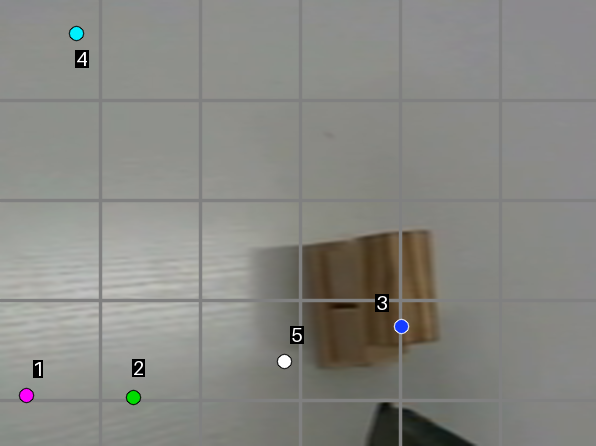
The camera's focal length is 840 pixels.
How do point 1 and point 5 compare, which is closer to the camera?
point 1
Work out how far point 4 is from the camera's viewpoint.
approx. 44.8 centimetres
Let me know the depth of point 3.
approx. 45.2 centimetres
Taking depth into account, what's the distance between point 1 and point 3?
approx. 19.9 centimetres
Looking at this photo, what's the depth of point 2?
approx. 44.3 centimetres
